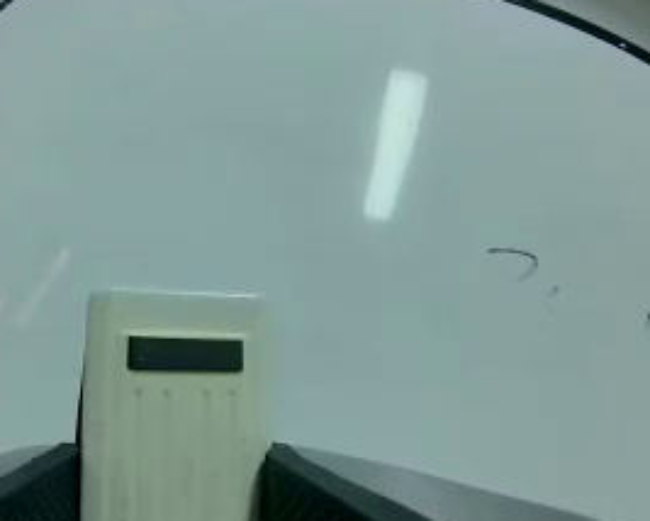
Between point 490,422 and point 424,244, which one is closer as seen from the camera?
point 490,422

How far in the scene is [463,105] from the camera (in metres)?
0.213

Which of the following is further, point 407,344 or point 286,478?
point 407,344

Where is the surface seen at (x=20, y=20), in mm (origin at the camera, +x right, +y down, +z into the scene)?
(-298, -268, 258)

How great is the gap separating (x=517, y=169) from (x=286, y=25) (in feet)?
0.574

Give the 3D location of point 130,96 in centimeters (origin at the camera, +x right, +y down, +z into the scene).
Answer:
(-11.9, -11.0, 20.3)

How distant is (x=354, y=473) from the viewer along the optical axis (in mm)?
134

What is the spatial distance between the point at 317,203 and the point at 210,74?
0.119m

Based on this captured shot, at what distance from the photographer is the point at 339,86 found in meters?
0.212

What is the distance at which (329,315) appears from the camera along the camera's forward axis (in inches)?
5.99

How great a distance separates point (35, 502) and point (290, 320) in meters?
0.110

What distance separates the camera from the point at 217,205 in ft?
0.558

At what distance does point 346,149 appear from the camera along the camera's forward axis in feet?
0.626

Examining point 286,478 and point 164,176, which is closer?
point 286,478

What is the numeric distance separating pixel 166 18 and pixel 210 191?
0.615 feet

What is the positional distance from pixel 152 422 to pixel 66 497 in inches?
1.15

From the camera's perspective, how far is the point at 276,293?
0.504ft

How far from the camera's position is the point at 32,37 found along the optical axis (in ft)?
0.789

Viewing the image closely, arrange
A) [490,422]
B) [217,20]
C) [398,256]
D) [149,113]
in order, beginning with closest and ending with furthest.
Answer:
[490,422] → [398,256] → [149,113] → [217,20]

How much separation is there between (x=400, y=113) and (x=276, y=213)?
9.4cm

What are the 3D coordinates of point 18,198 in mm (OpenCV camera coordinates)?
(-175, -39, 163)

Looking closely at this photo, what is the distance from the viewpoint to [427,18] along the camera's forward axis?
10.00 inches

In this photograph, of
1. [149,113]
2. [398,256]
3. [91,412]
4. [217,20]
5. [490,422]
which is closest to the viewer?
[91,412]
